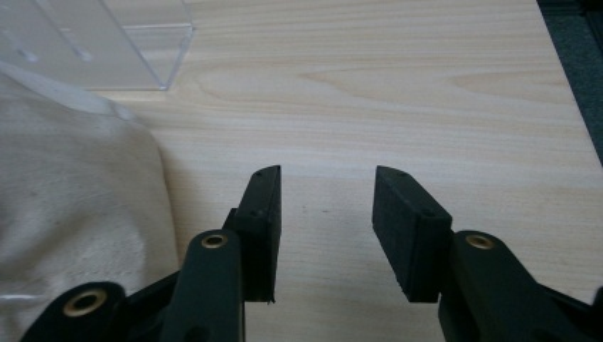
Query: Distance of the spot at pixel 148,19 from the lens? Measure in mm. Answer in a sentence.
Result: From the lens, the spot at pixel 148,19 is about 236 millimeters away.
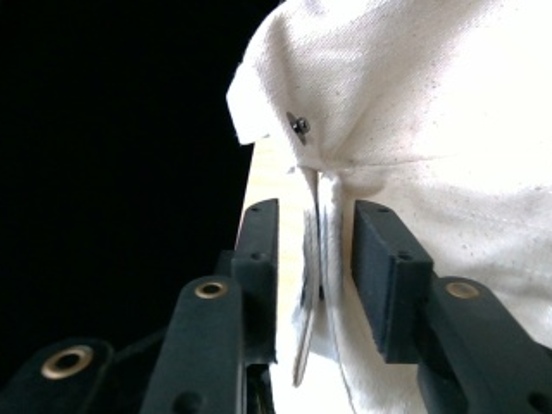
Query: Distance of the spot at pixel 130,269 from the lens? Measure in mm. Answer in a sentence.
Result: From the lens, the spot at pixel 130,269 is about 1032 millimeters away.
